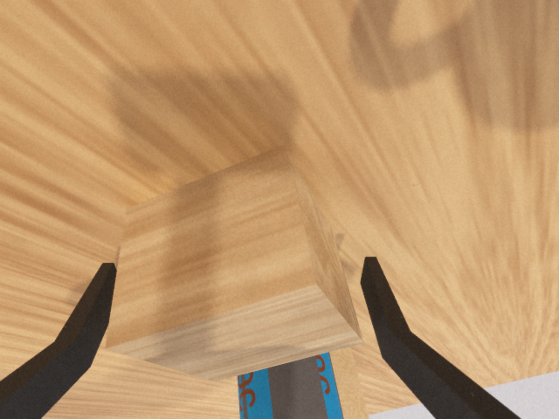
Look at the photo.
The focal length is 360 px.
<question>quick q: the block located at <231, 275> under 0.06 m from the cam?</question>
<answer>no</answer>
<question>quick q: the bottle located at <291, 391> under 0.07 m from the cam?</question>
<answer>no</answer>
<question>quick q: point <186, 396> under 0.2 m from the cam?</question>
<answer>no</answer>
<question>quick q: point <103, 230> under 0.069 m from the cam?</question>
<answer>no</answer>
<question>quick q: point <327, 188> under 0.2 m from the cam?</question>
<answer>yes</answer>
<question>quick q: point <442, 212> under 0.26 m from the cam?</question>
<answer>yes</answer>
